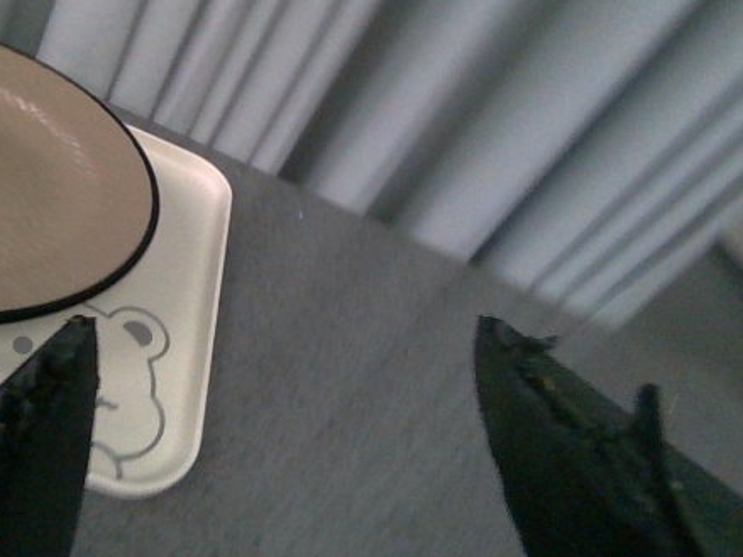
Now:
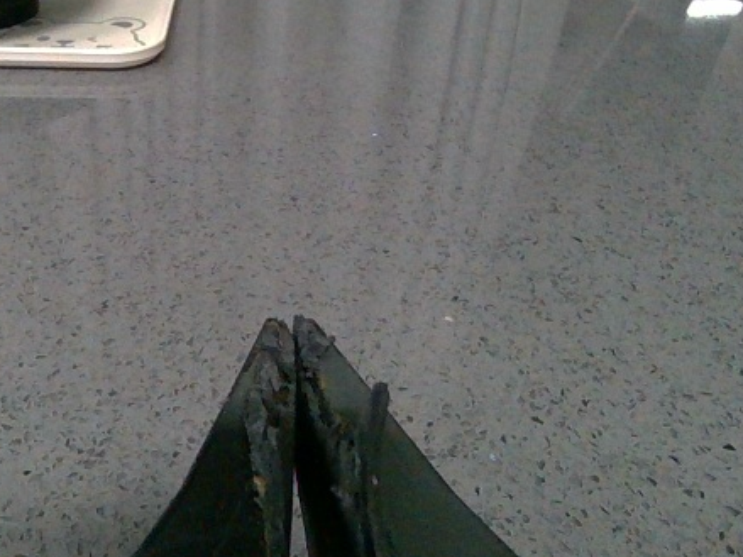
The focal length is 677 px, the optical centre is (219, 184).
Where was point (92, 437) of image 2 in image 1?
out of view
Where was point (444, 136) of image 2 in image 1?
out of view
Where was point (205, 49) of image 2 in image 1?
[242, 448]
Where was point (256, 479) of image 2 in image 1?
on the gripper
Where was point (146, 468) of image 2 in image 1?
out of view
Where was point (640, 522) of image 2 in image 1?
out of view
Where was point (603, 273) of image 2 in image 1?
out of view
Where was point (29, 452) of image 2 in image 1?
out of view
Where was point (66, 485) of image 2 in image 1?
out of view
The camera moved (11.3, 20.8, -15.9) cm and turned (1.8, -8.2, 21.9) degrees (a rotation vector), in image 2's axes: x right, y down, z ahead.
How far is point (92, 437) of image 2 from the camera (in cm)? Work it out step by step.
Match in image 1: out of view, so can't triangulate
Estimated depth ≈ 18.7 cm
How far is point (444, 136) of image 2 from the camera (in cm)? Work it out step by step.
Match in image 1: out of view, so can't triangulate
Estimated depth ≈ 35.9 cm
